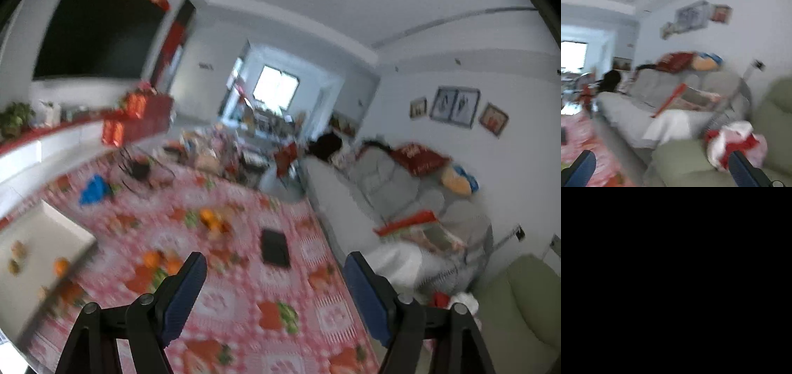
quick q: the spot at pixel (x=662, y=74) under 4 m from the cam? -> yes
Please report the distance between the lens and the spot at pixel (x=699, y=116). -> 0.9 m
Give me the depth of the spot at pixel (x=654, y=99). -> 2.2 m
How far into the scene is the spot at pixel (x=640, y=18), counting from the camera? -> 3.7 m
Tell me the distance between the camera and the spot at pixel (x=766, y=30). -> 1.3 m
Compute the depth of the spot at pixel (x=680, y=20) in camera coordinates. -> 2.5 m
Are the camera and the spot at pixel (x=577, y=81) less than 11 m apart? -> yes
